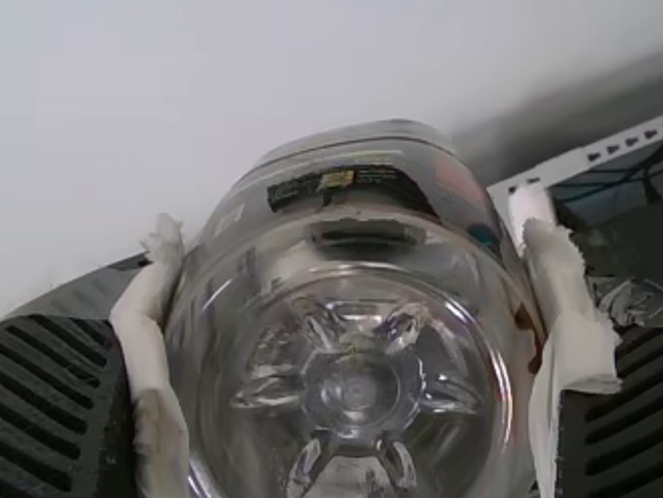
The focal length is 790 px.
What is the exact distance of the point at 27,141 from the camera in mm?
832

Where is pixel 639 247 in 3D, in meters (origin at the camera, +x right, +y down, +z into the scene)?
(0.452, -0.002, 1.117)

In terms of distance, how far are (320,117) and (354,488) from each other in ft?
2.895

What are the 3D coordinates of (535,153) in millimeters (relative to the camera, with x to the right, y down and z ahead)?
(350, -164, 1332)

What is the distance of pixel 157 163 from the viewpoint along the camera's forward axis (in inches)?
37.73

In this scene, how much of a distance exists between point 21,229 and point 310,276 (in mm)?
985

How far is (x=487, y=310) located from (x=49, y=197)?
0.924m

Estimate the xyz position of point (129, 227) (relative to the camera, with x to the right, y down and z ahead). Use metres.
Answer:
(-0.272, -0.028, 1.115)

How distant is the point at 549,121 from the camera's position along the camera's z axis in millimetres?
1217

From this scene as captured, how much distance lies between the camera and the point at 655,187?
46.05 inches

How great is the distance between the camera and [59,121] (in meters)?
0.813

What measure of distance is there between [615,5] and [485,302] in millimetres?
926

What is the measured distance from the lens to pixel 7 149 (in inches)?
32.95

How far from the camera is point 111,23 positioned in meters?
0.698

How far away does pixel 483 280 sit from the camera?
4.13 inches

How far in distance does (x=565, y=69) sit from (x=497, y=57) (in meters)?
0.144

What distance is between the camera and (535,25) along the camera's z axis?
3.000ft
